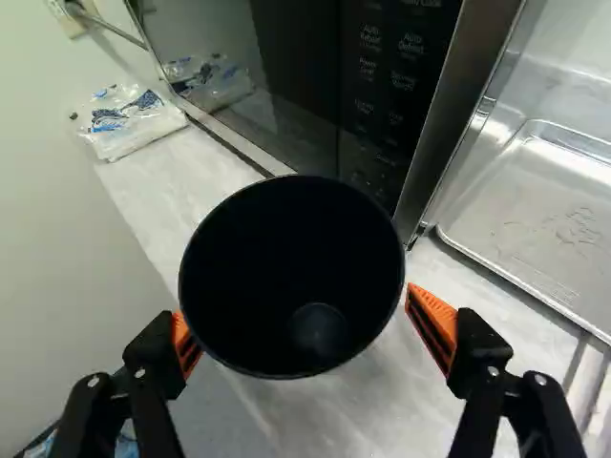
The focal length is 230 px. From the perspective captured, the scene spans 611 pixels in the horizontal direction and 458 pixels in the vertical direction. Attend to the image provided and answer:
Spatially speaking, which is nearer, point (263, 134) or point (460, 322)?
point (460, 322)

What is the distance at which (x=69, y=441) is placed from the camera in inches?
2.97

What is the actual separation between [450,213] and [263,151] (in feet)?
0.800

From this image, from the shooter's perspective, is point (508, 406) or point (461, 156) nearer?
point (508, 406)

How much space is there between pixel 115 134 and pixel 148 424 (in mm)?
488

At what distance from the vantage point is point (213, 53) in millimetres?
232

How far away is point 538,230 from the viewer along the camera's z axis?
0.867ft

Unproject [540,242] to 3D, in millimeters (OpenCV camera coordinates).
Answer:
(262, 5, 255)

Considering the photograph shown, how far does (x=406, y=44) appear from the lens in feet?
0.359

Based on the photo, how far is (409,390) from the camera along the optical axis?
189 millimetres

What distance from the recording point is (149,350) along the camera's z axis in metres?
0.107

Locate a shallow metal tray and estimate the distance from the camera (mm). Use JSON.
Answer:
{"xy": [538, 224], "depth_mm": 269}

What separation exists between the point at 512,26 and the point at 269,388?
27.2cm

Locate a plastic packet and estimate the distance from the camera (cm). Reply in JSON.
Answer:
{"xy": [128, 120], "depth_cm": 40.4}

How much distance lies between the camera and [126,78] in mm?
469

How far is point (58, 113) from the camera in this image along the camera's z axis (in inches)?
17.18

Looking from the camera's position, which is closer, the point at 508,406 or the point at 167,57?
the point at 508,406

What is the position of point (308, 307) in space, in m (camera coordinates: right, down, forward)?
(-0.005, 0.069, 0.226)

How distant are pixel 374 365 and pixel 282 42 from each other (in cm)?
27.1
